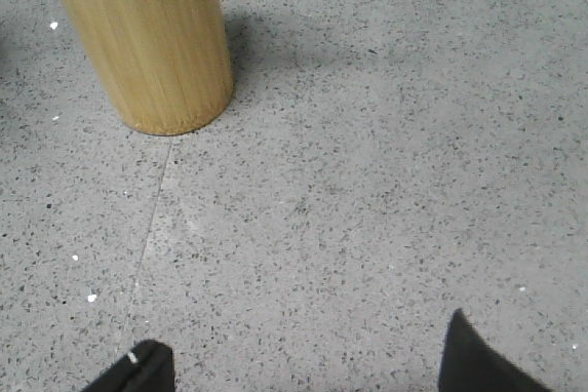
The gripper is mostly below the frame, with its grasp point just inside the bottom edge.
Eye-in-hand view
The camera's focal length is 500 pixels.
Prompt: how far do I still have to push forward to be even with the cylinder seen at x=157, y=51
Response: 0.181 m.

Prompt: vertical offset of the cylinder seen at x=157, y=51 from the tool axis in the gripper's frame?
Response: 0.067 m up.

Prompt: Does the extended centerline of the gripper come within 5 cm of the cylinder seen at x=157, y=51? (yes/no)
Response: No.

